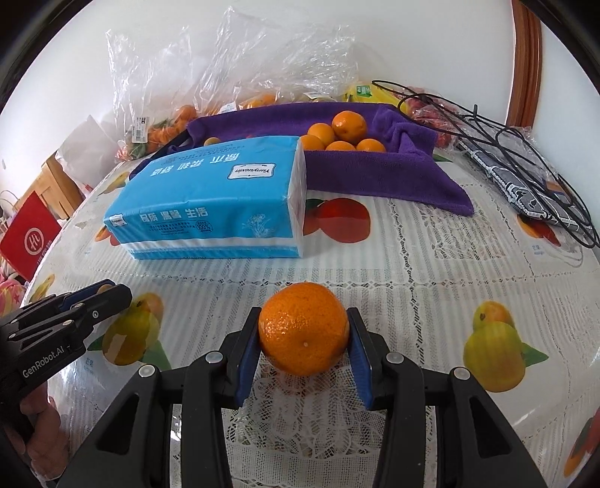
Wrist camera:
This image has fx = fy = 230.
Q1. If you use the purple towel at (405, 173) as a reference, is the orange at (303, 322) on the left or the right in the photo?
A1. Left.

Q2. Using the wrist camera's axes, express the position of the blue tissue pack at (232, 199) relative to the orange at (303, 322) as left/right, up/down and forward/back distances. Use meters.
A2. 0.038 m left, 0.058 m up, 0.024 m forward.

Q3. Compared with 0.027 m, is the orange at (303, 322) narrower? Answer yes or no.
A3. No.

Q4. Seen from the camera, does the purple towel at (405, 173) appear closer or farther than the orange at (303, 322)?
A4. Farther.

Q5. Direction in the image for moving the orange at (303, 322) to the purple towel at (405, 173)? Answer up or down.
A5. Up.

